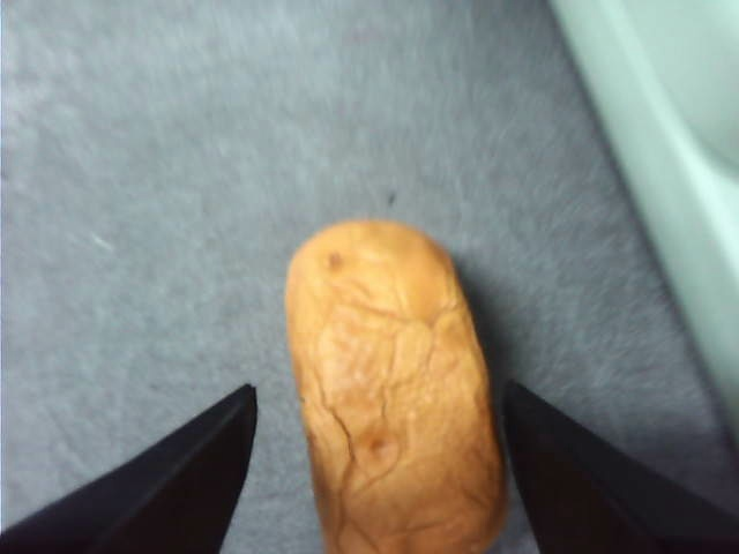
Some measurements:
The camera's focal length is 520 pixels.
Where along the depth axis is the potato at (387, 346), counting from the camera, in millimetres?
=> 115 mm
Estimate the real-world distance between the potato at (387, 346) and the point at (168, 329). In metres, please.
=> 0.093 m
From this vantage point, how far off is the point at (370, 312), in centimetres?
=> 11.8 cm
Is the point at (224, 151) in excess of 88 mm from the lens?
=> Yes
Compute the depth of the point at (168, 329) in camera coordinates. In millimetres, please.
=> 174 mm
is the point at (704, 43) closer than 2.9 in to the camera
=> No
